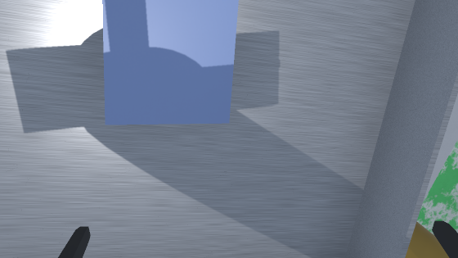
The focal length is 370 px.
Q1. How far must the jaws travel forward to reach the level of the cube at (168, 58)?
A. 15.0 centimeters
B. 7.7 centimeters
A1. B.

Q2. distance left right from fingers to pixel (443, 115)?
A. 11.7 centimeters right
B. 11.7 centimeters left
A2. A.

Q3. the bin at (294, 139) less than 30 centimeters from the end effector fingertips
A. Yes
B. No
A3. A.

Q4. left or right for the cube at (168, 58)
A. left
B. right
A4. A.

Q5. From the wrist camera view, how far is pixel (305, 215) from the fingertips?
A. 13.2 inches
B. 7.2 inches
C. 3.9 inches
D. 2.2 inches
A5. B.

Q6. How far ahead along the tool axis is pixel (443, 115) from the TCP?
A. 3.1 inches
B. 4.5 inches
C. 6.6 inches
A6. B.

